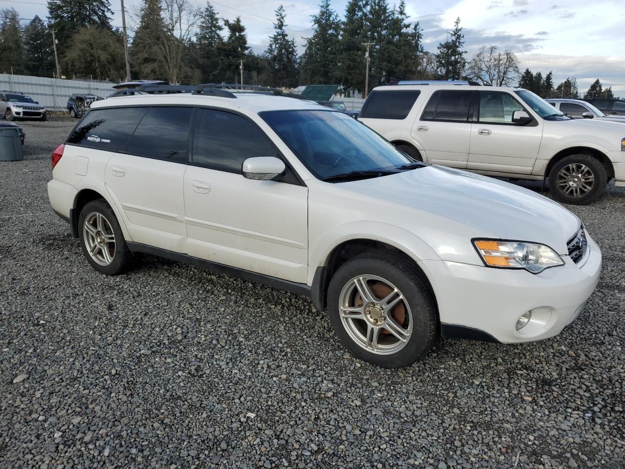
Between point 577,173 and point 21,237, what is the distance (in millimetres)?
8374

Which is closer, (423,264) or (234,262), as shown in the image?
(423,264)

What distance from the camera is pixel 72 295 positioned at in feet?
13.9

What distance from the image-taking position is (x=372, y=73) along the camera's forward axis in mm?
73562

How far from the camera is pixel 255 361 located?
3.20 meters

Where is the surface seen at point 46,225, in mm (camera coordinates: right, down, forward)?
(-3658, -124, 6586)

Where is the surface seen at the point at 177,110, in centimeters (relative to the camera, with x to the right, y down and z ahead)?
(-115, -106, 410)

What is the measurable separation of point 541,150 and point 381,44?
71.3m

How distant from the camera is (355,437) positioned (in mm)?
2486

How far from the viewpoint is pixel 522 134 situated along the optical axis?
26.8 ft

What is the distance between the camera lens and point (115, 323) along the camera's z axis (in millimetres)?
3732

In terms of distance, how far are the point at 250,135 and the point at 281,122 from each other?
26 cm

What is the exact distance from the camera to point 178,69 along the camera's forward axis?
57594 mm

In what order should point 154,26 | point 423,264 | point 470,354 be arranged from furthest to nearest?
point 154,26
point 470,354
point 423,264

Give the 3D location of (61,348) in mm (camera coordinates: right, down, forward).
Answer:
(-1746, 791, 3340)

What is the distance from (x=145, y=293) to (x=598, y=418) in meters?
3.51

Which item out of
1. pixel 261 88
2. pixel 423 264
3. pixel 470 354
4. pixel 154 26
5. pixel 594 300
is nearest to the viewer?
pixel 423 264

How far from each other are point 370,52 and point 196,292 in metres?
75.4

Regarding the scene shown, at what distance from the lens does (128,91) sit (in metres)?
6.02

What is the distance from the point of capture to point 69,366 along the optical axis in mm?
3104

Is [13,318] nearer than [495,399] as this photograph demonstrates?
No

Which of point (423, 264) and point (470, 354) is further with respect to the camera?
point (470, 354)

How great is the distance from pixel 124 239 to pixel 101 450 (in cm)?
243
